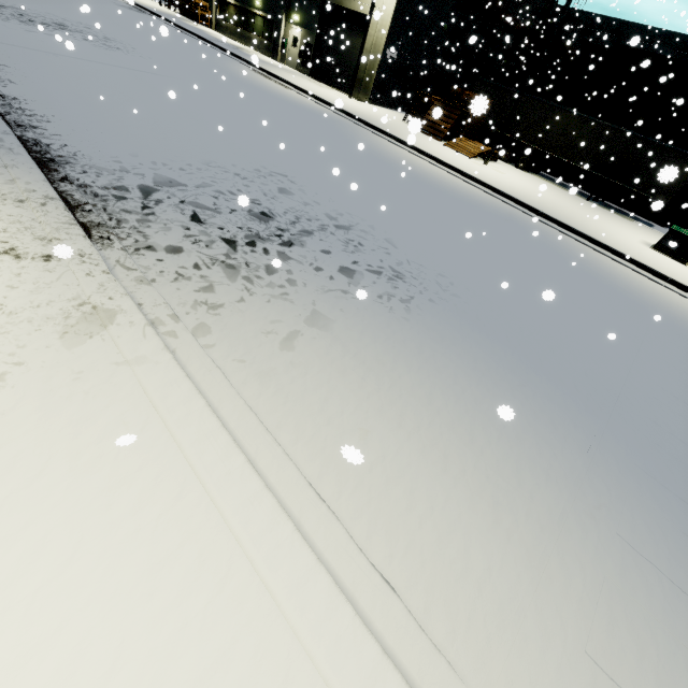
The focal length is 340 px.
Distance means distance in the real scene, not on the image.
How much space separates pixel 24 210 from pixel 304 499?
4.99 meters

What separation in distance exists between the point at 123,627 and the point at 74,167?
721 cm

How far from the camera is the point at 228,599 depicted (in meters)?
2.11

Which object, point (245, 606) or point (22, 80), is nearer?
point (245, 606)

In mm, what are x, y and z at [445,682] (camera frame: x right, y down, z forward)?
(667, 2221, 2260)

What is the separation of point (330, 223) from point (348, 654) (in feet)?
23.3

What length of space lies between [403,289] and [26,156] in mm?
6309

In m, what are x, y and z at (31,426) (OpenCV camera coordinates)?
(-2.27, 0.60, 2.50)

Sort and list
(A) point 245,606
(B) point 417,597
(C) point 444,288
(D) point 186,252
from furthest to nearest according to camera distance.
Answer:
1. (C) point 444,288
2. (D) point 186,252
3. (B) point 417,597
4. (A) point 245,606

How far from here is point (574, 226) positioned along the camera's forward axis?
13.5 m

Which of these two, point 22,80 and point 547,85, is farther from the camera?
point 547,85

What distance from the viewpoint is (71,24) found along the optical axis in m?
15.9

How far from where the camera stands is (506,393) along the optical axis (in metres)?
4.85

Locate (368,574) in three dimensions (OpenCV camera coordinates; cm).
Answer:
(18, 174, 260)

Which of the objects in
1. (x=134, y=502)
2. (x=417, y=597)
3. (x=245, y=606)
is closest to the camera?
(x=245, y=606)

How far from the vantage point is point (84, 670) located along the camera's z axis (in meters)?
1.74

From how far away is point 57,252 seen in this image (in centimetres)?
370

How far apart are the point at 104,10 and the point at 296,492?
3444cm

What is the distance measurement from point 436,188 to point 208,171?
8.48 metres

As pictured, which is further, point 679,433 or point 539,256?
point 539,256

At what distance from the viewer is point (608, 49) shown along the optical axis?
25125 millimetres

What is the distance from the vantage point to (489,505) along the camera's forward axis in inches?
135

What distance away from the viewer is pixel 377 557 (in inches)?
109
